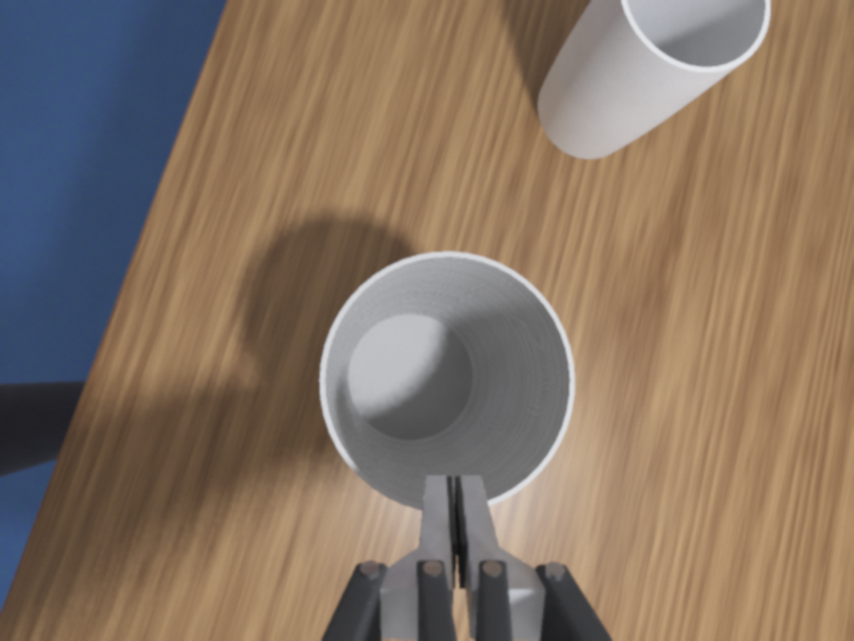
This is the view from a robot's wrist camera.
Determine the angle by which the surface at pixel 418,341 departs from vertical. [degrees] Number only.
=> 90
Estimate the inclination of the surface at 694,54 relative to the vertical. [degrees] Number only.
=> 1
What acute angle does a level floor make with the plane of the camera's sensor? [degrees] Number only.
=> 11
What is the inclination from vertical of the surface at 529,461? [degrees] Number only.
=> 0
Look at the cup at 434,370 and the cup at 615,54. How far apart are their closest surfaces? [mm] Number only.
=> 118
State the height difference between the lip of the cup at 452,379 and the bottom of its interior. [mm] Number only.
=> 113
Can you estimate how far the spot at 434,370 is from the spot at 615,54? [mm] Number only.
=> 181
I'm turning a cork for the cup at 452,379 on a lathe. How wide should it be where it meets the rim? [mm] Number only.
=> 89
